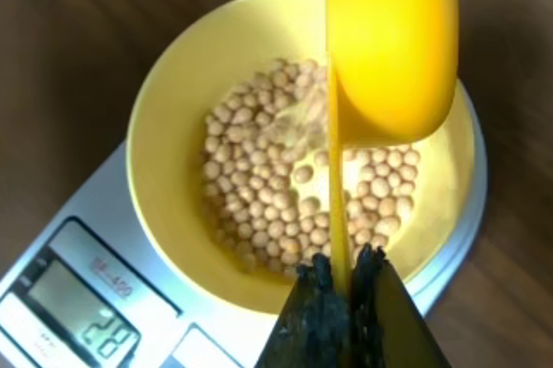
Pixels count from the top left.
**To point the jaws dead-on at the bright yellow scoop located at 391,4, how much should they move horizontally and vertically in the gripper's frame?**
Slide 1.2 cm right and 4.4 cm up.

**Operator question: is the bowl located at 264,26 to the gripper's left in this view?**
Yes.

**Give me the side offset to the display located at 100,337, measured from the fingertips.**
That's 9.7 cm left.

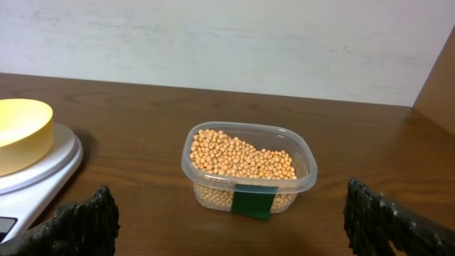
**Operator question: is the white scale located at 30,185 to the gripper's left in this view?**
Yes.

**Give me the side offset to the pale yellow bowl located at 25,114, measured from the fingertips.**
That's 27.1 cm left.

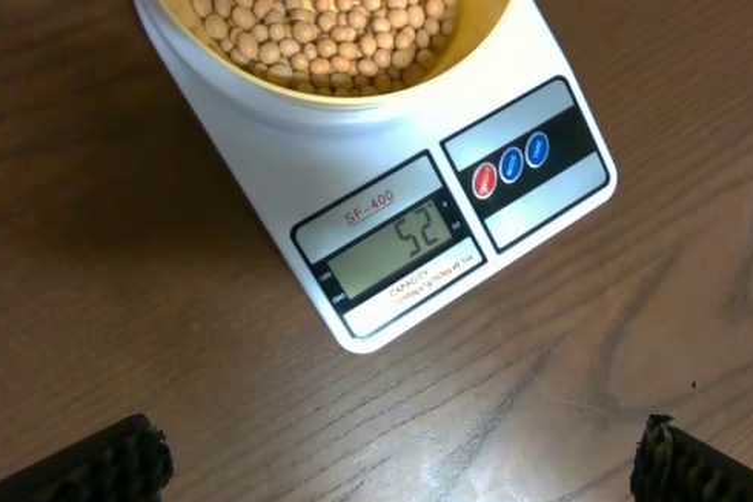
**Give me the side offset to the display located at 414,235, measured from the fingertips.**
That's 0.4 cm right.

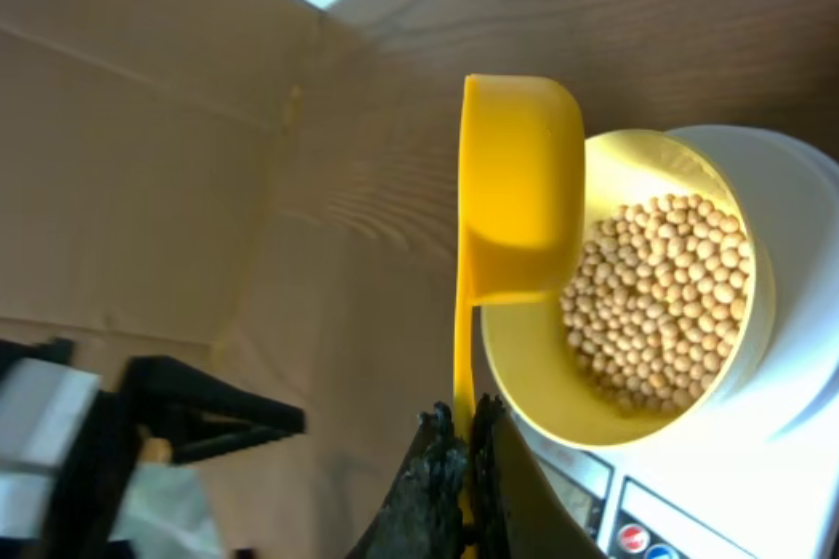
**Give me the side offset to the scale located at 729,492, measured from the fingertips.**
That's 10.5 cm right.

